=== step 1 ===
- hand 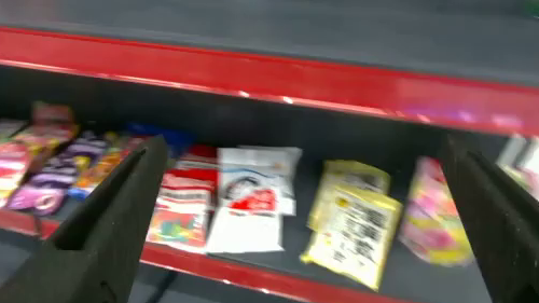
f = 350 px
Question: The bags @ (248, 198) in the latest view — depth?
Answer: 67.9 cm

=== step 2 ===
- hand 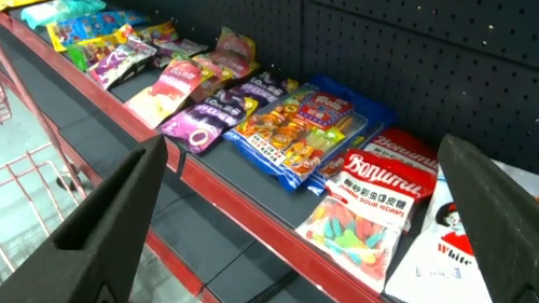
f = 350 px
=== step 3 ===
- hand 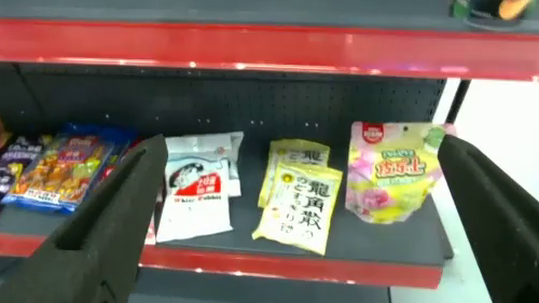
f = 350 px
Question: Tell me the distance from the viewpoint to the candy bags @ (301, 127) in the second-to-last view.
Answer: 56.5 cm

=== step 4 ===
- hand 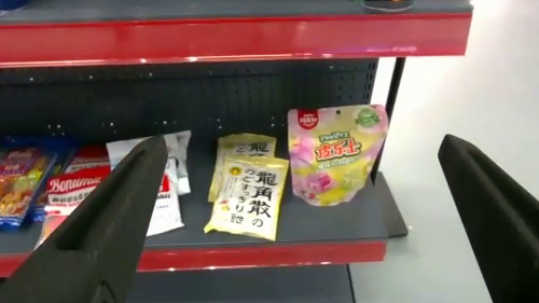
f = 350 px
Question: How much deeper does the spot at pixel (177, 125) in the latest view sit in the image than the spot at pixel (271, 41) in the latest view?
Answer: 47.2 cm

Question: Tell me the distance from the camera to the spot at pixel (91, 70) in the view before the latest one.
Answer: 75.3 cm

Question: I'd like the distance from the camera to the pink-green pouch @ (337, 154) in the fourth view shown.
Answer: 61.4 cm

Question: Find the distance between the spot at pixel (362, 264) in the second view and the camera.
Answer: 41.6 cm

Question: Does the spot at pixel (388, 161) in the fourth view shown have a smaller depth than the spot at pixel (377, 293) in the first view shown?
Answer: nope

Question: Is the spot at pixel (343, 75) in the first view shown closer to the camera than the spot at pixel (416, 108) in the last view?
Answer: yep

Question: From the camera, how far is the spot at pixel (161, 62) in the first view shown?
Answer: 35.5 cm

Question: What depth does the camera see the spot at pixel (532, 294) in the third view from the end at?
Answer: 7.9 cm

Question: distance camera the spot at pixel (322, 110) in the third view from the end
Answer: 59.3 cm

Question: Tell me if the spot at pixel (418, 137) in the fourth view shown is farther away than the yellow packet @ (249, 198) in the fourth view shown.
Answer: yep

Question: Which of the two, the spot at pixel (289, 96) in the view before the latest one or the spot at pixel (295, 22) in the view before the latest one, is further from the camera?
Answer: the spot at pixel (289, 96) in the view before the latest one

